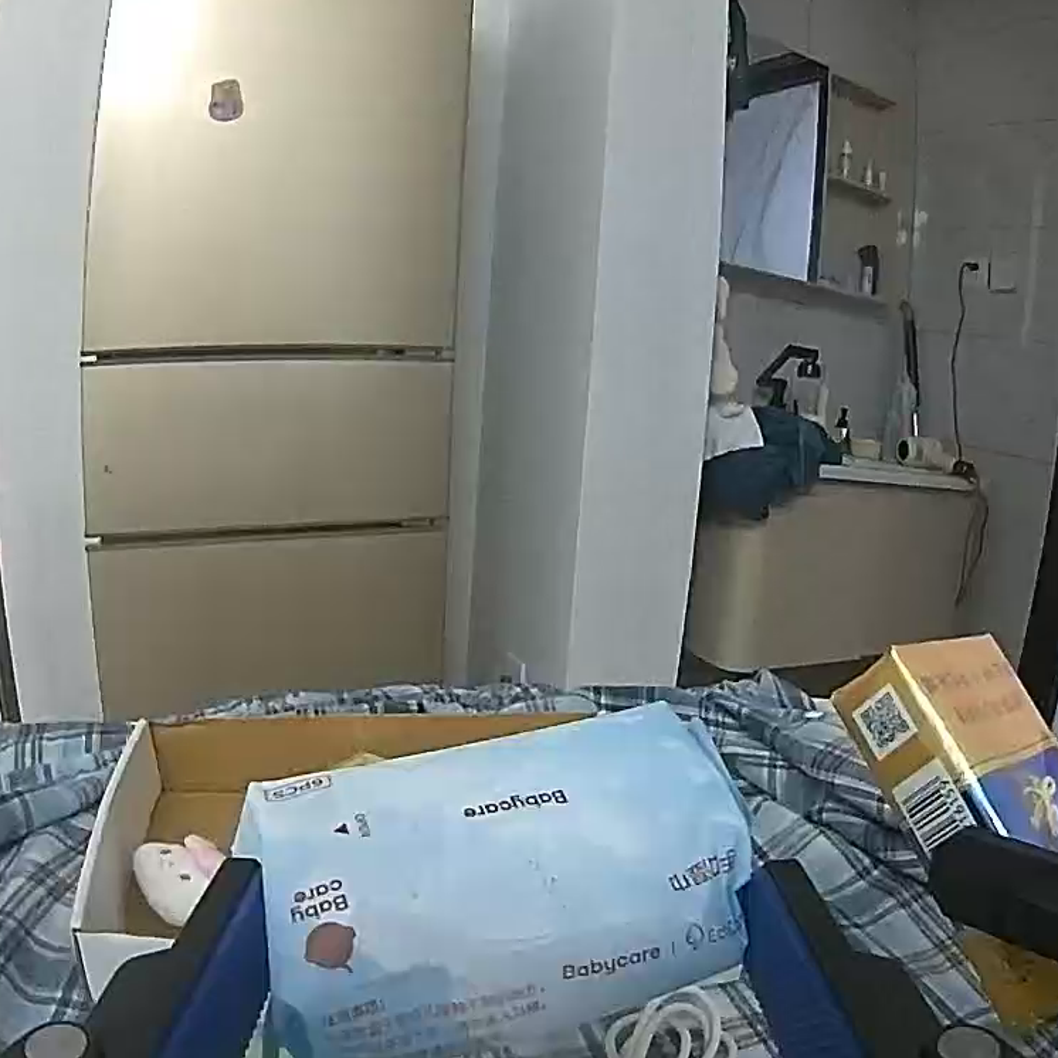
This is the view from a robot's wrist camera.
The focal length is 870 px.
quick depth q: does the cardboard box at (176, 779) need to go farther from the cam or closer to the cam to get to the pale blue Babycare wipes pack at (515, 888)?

Closer

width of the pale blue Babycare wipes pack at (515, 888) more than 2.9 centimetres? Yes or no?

Yes

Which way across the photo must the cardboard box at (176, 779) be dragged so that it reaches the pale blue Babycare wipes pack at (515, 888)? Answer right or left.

Right

